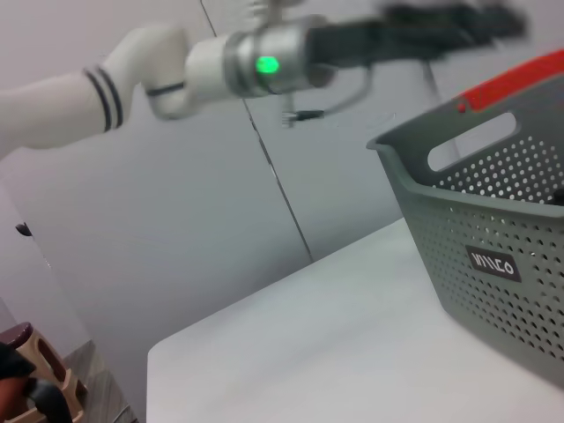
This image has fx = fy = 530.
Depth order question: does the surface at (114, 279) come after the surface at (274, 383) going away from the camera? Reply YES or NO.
YES

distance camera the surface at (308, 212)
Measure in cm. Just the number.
96.0

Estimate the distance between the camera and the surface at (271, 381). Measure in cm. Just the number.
57.2

